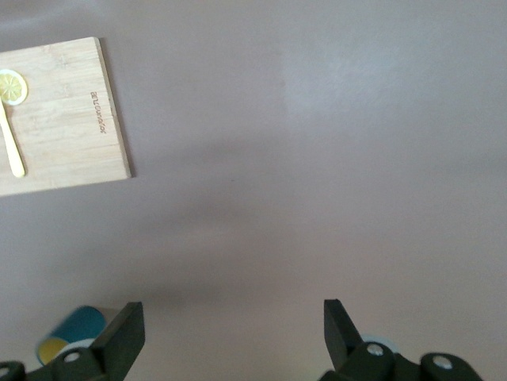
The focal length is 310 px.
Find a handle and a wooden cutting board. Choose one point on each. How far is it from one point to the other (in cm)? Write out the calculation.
Handle: at (13, 152), depth: about 53.8 cm
Wooden cutting board: at (66, 128), depth: about 52.4 cm
Difference in the image plane: about 11.0 cm
Depth difference = 53.8 - 52.4 = 1.4 cm
Distance = sqrt(difference in the image plane^2 + depth difference^2) = sqrt(11.0^2 + 1.4^2) = 11.1 cm
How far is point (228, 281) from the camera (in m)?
0.599
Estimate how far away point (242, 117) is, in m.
0.515
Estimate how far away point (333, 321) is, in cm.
13.1
